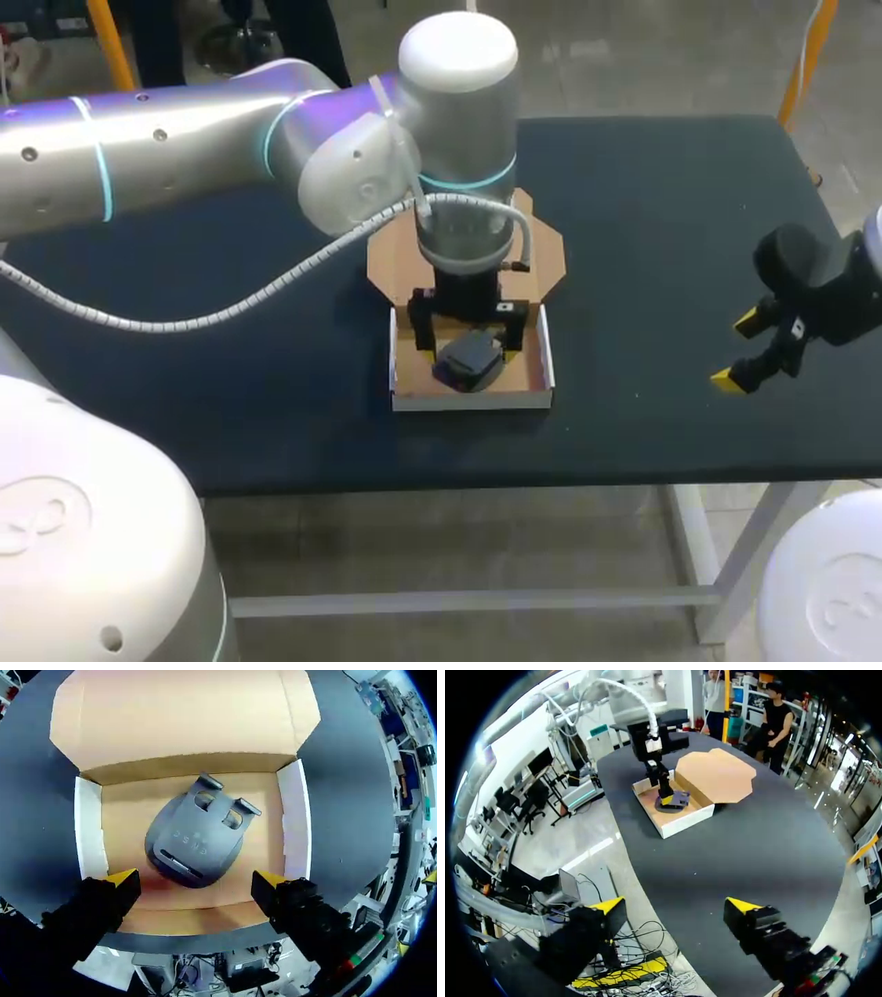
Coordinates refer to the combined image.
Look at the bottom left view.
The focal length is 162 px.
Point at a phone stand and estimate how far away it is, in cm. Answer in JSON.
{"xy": [197, 840], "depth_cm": 12.9}
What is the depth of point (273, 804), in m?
0.152
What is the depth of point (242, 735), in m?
0.098
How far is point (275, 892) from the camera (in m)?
0.069
